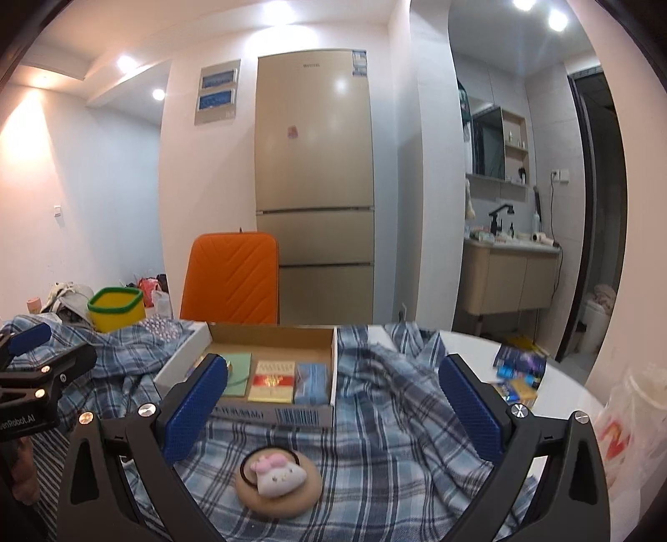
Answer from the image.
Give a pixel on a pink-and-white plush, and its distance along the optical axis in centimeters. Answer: 277,479, 16.0 cm
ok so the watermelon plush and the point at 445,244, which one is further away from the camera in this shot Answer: I'd need a view that shows the watermelon plush, and this one doesn't.
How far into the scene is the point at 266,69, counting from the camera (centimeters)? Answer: 85.4 cm
